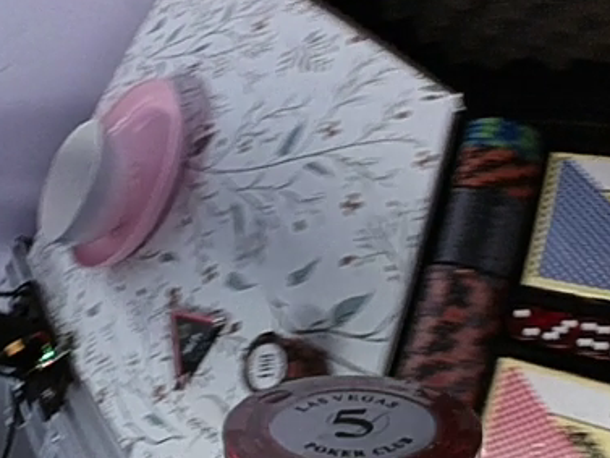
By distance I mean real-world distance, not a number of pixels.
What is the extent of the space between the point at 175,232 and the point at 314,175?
0.15 meters

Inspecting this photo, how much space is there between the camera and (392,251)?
311mm

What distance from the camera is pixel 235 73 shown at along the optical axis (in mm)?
475

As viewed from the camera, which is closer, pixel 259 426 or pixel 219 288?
pixel 259 426

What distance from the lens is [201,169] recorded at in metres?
0.46

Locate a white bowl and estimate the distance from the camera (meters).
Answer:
(120,169), 0.475 meters

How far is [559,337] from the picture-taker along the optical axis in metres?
0.21

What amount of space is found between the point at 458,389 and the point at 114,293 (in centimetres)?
37.1

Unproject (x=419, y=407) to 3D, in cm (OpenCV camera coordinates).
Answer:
(1.8, 2.8, 8.3)

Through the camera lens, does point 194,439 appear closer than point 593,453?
No

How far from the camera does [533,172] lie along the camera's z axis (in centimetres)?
23.6

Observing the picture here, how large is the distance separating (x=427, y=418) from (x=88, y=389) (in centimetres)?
48.1

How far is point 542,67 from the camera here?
9.03 inches

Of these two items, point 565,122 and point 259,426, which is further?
point 565,122

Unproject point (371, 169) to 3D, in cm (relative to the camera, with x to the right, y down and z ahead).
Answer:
(4.1, -3.7, 34.0)

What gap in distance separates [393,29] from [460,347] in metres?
0.14

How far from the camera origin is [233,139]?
17.52 inches

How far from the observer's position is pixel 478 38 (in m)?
0.22
